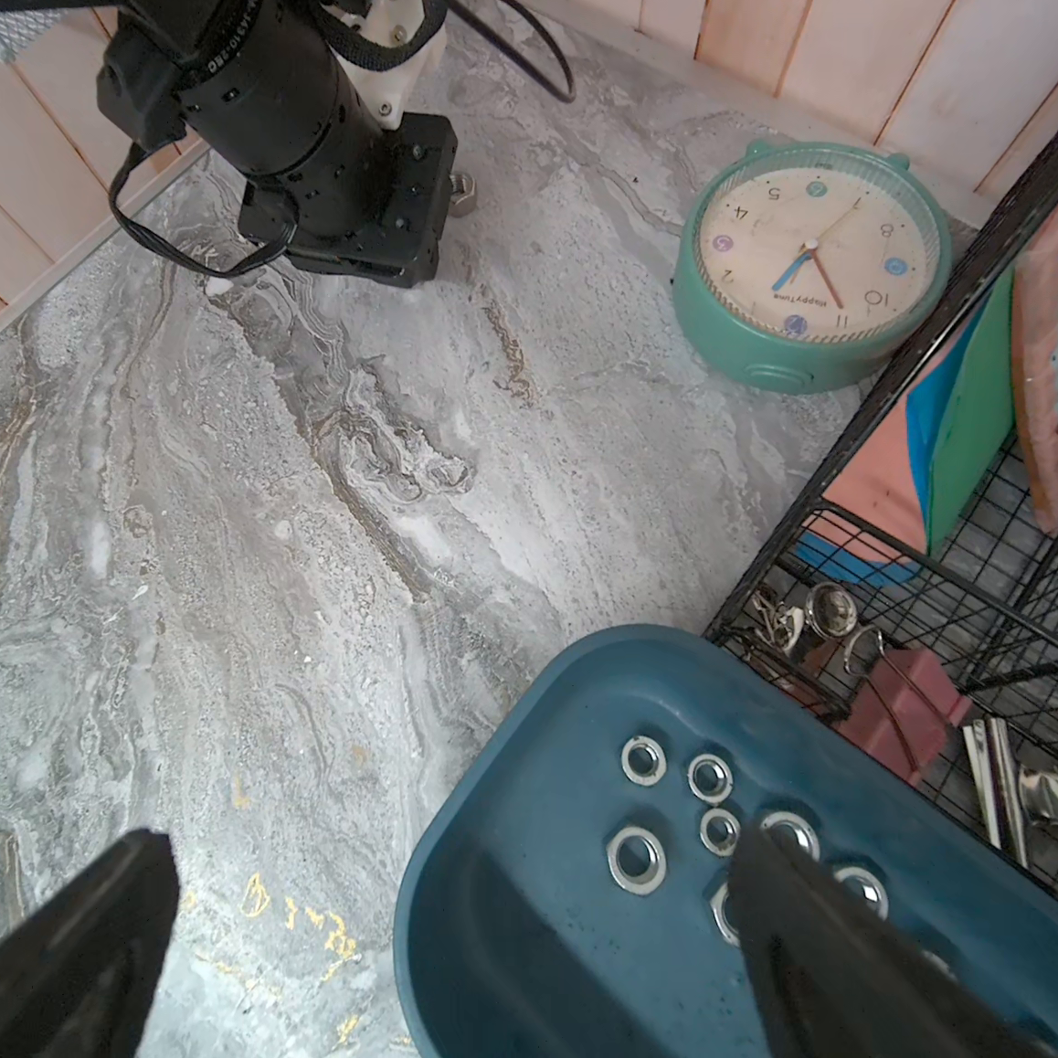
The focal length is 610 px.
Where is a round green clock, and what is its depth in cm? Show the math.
Location: (812, 269)
Endpoints: (792, 392), (833, 144)
Span in the image = sqrt((833 - 792)^2 + (392 - 144)^2) = 251 px
True span: about 12.8 cm
Depth = focal length * true span / span in the image = 610 * 12.8 / 251 = 31.1 cm
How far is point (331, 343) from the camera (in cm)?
38.3
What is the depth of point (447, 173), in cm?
28.7
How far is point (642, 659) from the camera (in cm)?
25.7
